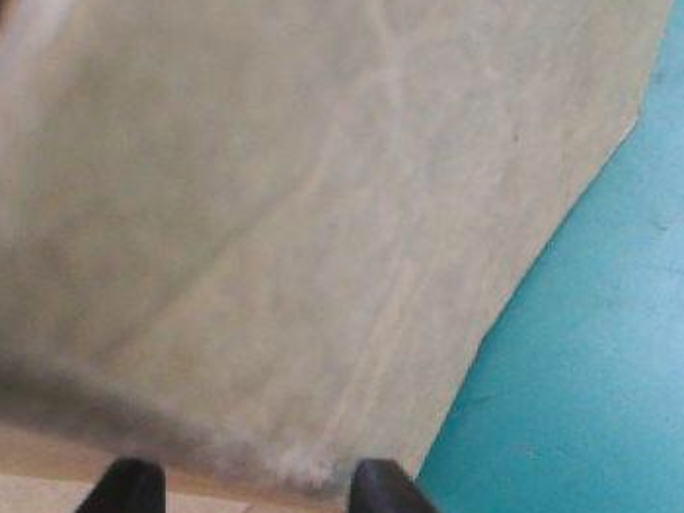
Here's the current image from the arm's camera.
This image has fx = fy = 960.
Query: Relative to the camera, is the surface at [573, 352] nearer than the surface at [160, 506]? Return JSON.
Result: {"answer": false}
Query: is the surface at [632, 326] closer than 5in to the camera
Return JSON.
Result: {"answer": false}
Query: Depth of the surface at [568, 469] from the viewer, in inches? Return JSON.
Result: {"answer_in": 8}
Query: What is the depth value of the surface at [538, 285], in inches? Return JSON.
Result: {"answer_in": 9}
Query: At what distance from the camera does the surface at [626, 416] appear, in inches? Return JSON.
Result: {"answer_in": 8}
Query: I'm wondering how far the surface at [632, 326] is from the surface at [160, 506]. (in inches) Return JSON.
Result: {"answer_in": 5}
